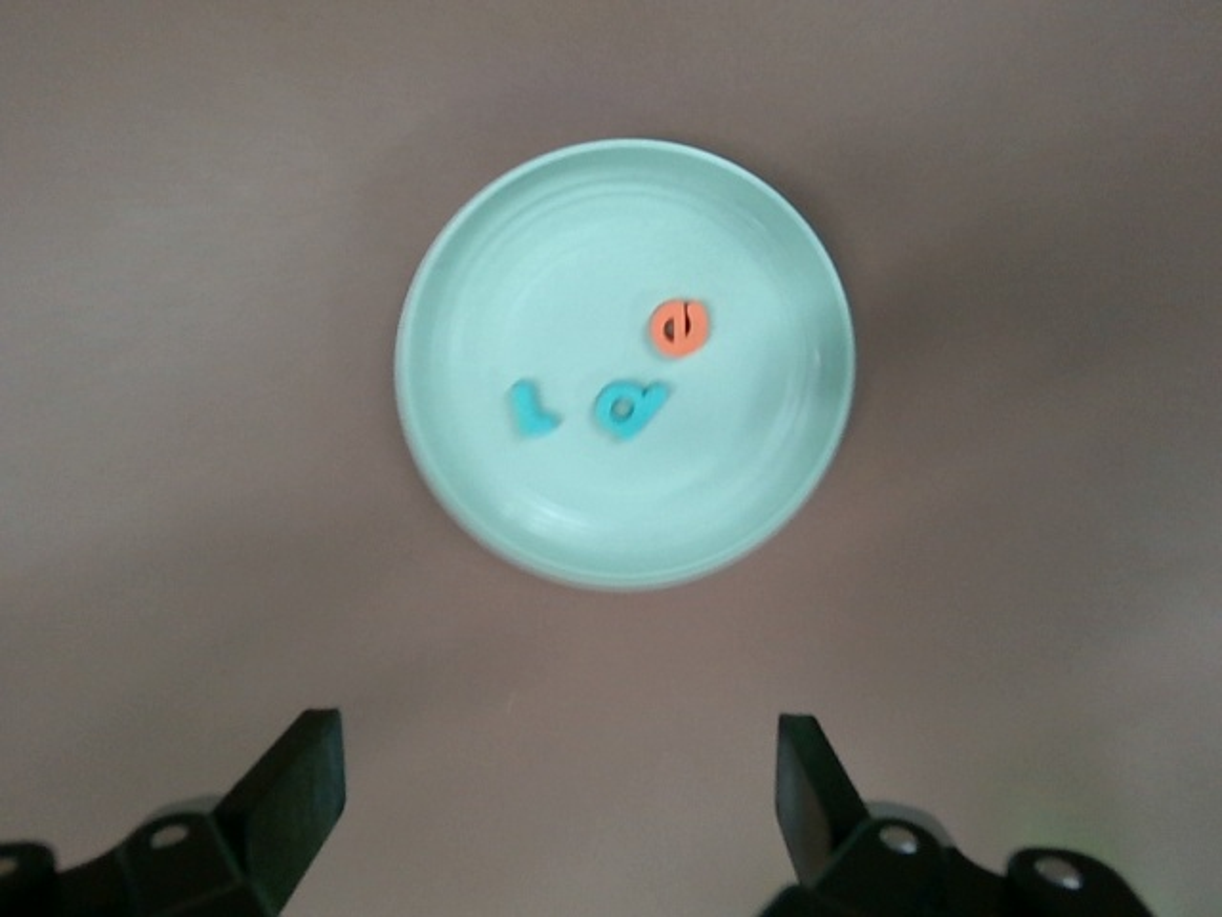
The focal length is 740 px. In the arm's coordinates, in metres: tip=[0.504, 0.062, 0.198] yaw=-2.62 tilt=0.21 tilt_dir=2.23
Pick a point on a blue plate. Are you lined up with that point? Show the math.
Blue plate: at (613, 463)
Spot straight below the gripper: (576, 450)
Gap right in the image ≈ 0.017 m
Gap up in the image ≈ -0.008 m
Image right, in the arm's axes = (cos(yaw), sin(yaw)) = (cos(-2.62), sin(-2.62)) = (-0.867, -0.498)
Image up, in the arm's axes = (-sin(yaw), cos(yaw)) = (0.498, -0.867)
Move = gap right × image right + gap up × image up = 0.017 × (-0.867, -0.498) + (-0.008) × (0.498, -0.867) = (-0.019, -0.002) m
Goal = tip + move = (0.504, 0.062) + (-0.019, -0.002) = (0.485, 0.060) m
Distance to move = √((-0.019)² + (-0.002)²) = 0.019 m
Lined up (within 0.02 m)? 0.019 < 0.02, so yes
